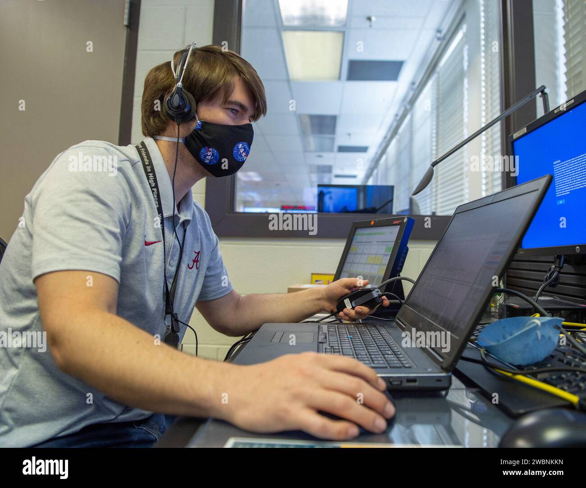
If I'm looking through this camera, how far away is the cable at column 173, row 187, in millimeters?
777 mm
Distance of the point at column 79, row 335 from the lens, in millimeters?
459 mm
How much distance separates the camera from the lanyard at column 159, row 213, in millimeters?
727 mm
